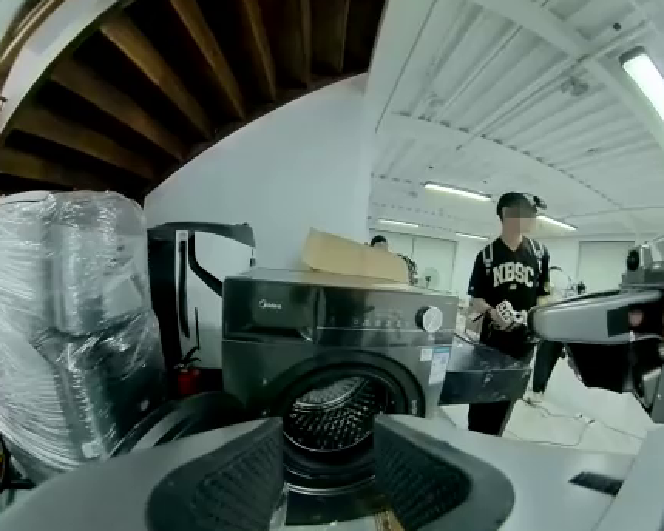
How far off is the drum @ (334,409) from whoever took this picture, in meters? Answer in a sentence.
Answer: That's 0.830m.
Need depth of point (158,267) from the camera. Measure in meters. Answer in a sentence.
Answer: Point (158,267) sits about 1.095m away.
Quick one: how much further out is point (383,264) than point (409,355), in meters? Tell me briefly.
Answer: About 0.679m further away.
